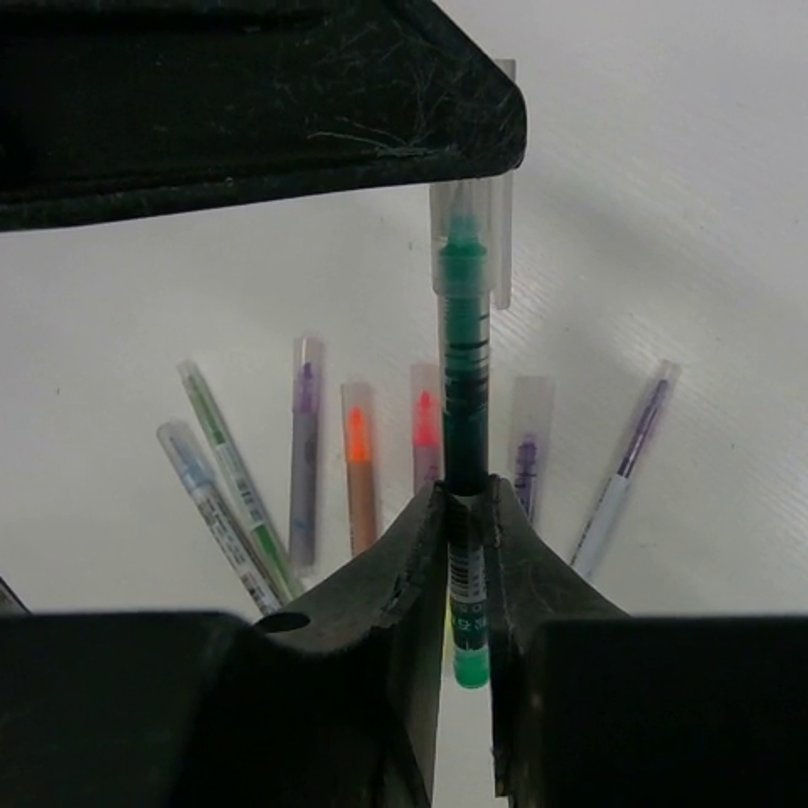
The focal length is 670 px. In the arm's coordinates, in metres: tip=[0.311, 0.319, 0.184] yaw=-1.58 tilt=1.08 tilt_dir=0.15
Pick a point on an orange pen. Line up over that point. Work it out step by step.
Orange pen: at (356, 391)
Spot straight below the gripper: (467, 495)
Offset right in the picture: about -0.106 m
Offset up in the picture: about 0.061 m
Picture right, in the arm's axes = (cos(yaw), sin(yaw)) = (cos(-1.58), sin(-1.58)) = (-0.009, -1.000)
Picture up, in the arm's axes = (-sin(yaw), cos(yaw)) = (1.000, -0.009)
Move = offset right * picture right + offset up * picture up = -0.106 * (-0.009, -1.000) + 0.061 * (1.000, -0.009) = (0.062, 0.105) m
New position = tip + move = (0.311, 0.319) + (0.062, 0.105) = (0.373, 0.424) m
Length of the move = sqrt(0.062^2 + 0.105^2) = 0.122 m
Lined up to begin with (within 0.02 m)? 0.122 >= 0.02, so no
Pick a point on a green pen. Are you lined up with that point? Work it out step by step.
Green pen: at (273, 556)
Spot straight below the gripper: (467, 495)
Offset right in the picture: about -0.151 m
Offset up in the picture: about -0.018 m
Picture right, in the arm's axes = (cos(yaw), sin(yaw)) = (cos(-1.58), sin(-1.58)) = (-0.009, -1.000)
Picture up, in the arm's axes = (-sin(yaw), cos(yaw)) = (1.000, -0.009)
Move = offset right * picture right + offset up * picture up = -0.151 * (-0.009, -1.000) + (-0.018) * (1.000, -0.009) = (-0.017, 0.151) m
New position = tip + move = (0.311, 0.319) + (-0.017, 0.151) = (0.294, 0.470) m
Length of the move = sqrt((-0.017)^2 + 0.151^2) = 0.152 m
Lined up (within 0.02 m)? 0.152 >= 0.02, so no
